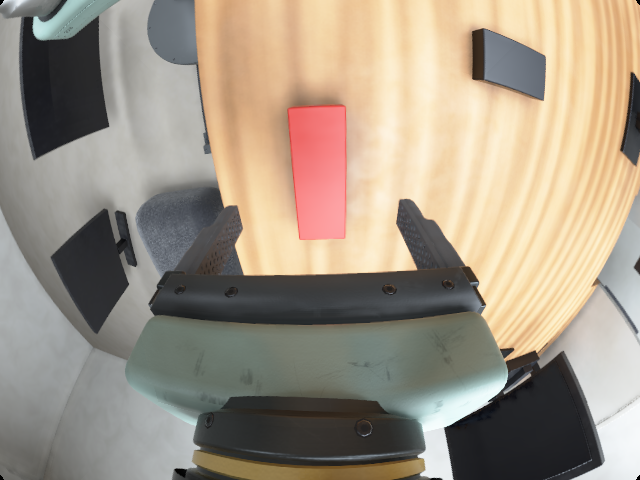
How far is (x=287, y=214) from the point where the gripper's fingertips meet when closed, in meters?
0.149

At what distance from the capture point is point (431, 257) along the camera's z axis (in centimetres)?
10.5

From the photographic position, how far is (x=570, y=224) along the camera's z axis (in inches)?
11.74

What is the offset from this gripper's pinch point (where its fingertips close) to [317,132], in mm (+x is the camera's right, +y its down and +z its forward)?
(-1, -84, 49)

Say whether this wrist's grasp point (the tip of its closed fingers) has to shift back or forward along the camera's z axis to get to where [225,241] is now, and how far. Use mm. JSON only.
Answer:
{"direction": "back", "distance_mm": 27}

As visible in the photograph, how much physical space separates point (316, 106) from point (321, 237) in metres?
0.146

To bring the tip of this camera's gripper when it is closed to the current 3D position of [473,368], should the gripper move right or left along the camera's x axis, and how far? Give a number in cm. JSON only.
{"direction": "right", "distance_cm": 3.9}

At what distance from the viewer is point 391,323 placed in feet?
0.198

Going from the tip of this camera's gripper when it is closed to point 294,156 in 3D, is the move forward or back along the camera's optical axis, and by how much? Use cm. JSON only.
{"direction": "forward", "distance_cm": 6.3}

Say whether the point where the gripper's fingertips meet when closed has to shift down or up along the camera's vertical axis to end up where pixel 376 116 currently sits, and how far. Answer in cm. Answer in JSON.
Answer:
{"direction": "up", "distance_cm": 11.7}

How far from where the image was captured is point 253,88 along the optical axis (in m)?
0.216

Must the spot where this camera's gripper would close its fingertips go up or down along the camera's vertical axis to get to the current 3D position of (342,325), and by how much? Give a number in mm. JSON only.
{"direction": "down", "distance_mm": 41}

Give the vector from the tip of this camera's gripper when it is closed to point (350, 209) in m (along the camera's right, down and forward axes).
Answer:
(0.040, -0.021, 0.138)

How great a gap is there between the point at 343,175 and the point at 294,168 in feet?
0.164

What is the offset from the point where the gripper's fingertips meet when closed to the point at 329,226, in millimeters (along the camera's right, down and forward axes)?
(12, 3, 108)

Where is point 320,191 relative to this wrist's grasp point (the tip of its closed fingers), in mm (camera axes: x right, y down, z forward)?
(2, -33, 84)

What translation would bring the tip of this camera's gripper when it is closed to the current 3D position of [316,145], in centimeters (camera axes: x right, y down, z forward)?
(-0.2, -7.3, 5.6)

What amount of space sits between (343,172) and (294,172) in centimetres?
5.0

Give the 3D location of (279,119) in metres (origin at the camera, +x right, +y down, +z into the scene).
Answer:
(-0.045, -0.132, 0.238)

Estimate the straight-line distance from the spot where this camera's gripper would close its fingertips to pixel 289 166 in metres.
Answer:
0.131
